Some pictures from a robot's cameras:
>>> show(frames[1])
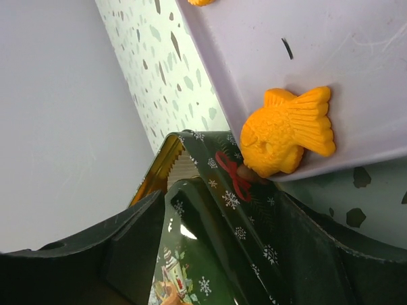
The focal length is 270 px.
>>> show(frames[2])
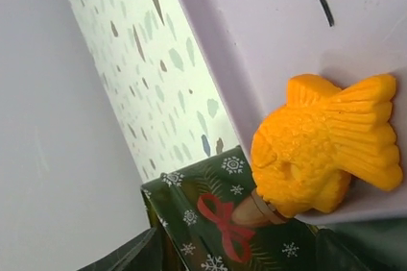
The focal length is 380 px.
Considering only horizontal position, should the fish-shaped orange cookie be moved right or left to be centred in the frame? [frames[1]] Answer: left
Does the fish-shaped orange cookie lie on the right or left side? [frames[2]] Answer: right
